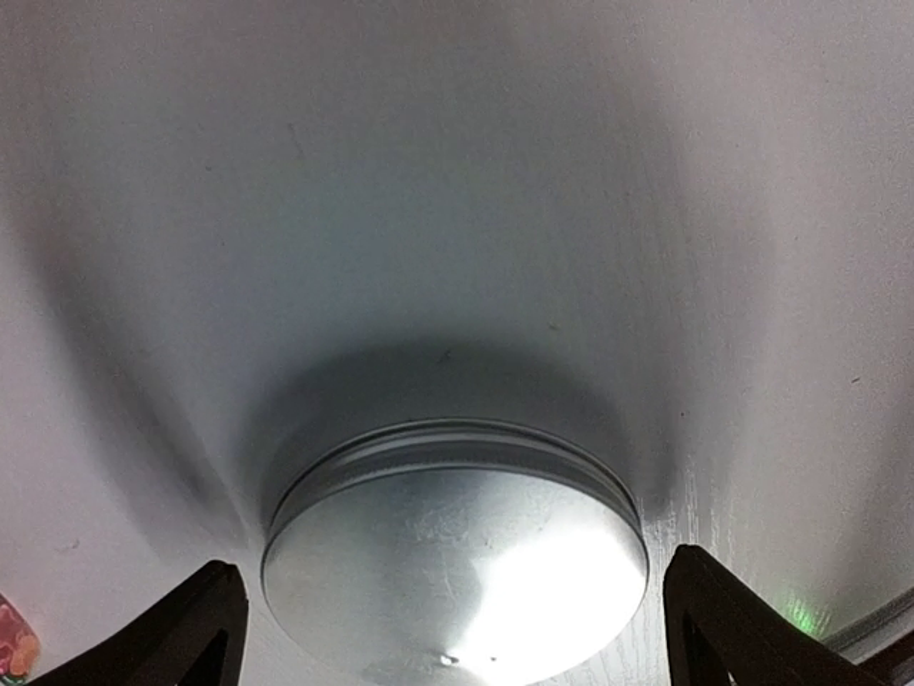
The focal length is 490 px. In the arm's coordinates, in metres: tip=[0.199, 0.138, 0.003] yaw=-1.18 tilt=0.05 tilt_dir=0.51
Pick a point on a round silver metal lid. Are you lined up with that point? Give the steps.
Round silver metal lid: pixel (454, 553)
Where the gripper would land: (443, 594)
Offset right in the image ≈ 0.002 m
Offset up in the image ≈ 0.015 m
Image right, in the arm's axes = (cos(yaw), sin(yaw)) = (cos(-1.18), sin(-1.18)) = (0.381, -0.925)
Image up, in the arm's axes = (-sin(yaw), cos(yaw)) = (0.925, 0.381)
Move = offset right × image right + offset up × image up = 0.002 × (0.381, -0.925) + 0.015 × (0.925, 0.381) = (0.015, 0.004) m
Goal = tip + move = (0.199, 0.138) + (0.015, 0.004) = (0.214, 0.142) m
Length of the move = √(0.015² + 0.004²) = 0.016 m
Lined up (within 0.02 m)? 0.016 < 0.02, so yes
